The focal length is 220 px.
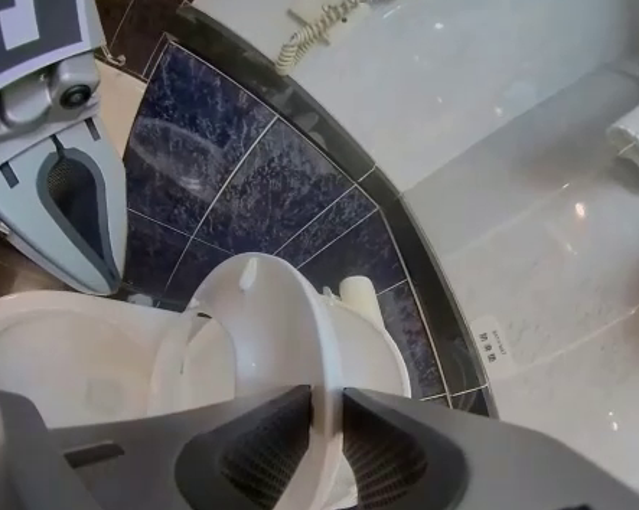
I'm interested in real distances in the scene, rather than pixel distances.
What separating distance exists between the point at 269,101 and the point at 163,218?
39.2cm

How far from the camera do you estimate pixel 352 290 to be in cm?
42.4

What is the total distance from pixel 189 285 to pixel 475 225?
887 millimetres

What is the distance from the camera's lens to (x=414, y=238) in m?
0.453

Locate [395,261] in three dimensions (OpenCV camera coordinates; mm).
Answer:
(169, 13, 466)

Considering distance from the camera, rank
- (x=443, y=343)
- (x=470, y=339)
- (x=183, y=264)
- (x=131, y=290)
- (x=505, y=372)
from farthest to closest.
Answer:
1. (x=131, y=290)
2. (x=183, y=264)
3. (x=443, y=343)
4. (x=470, y=339)
5. (x=505, y=372)

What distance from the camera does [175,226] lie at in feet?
1.750

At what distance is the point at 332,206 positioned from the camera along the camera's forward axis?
0.552 meters

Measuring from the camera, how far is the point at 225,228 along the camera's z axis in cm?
56.5

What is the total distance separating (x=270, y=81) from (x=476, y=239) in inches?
18.03

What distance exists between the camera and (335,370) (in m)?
0.103

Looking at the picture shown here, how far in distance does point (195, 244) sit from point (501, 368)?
2.470 ft

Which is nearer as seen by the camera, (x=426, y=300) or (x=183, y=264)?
(x=426, y=300)

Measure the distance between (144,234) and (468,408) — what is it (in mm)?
838

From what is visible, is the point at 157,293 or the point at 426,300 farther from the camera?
the point at 157,293

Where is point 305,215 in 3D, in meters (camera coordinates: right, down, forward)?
(-0.038, -0.103, 0.565)

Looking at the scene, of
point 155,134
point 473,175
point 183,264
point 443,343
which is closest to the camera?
point 443,343

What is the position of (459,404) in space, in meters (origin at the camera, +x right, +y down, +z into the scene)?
(0.221, 0.230, 0.258)

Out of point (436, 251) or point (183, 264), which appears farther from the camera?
point (183, 264)

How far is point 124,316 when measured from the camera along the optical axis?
0.368 metres

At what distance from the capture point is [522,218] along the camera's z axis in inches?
11.71

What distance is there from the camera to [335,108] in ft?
1.217

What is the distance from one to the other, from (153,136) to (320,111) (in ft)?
1.077
